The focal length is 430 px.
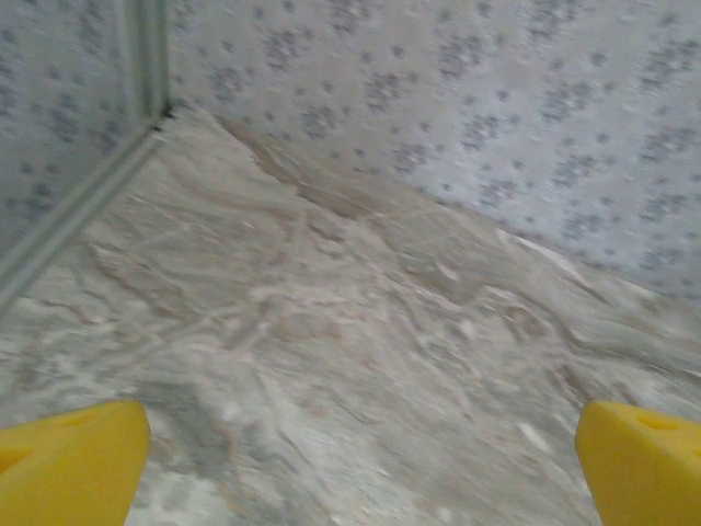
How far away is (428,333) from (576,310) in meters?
0.20

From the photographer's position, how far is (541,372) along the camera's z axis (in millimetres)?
425

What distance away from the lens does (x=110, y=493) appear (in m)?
0.08

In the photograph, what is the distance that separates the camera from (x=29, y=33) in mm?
330

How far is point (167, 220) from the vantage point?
40.4 cm

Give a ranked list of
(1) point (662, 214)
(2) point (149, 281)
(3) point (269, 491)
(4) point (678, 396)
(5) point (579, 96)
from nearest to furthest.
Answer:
(3) point (269, 491)
(2) point (149, 281)
(5) point (579, 96)
(4) point (678, 396)
(1) point (662, 214)

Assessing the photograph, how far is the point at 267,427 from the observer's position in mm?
320

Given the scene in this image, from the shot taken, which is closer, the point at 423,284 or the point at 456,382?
the point at 456,382

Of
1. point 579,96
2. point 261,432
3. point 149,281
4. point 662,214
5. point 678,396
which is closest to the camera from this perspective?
point 261,432

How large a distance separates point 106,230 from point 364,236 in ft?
0.81

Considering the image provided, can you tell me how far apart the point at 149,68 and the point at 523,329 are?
502 millimetres

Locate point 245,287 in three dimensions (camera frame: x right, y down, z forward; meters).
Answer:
(-0.099, 0.021, 0.386)

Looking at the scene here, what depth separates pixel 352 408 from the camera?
1.141 ft

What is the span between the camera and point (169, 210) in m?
0.41

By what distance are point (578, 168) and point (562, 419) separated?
272mm

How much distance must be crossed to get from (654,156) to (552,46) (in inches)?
6.65

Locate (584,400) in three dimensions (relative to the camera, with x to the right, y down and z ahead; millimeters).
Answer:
(225, 134, 419)

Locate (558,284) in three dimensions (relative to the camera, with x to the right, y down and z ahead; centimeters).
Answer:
(24.1, 2.5, 51.0)

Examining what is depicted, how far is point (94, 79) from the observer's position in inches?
16.59

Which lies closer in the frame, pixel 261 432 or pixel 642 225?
pixel 261 432

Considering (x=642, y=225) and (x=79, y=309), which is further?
(x=642, y=225)

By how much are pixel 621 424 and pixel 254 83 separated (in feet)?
1.65

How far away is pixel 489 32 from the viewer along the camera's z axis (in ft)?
1.32
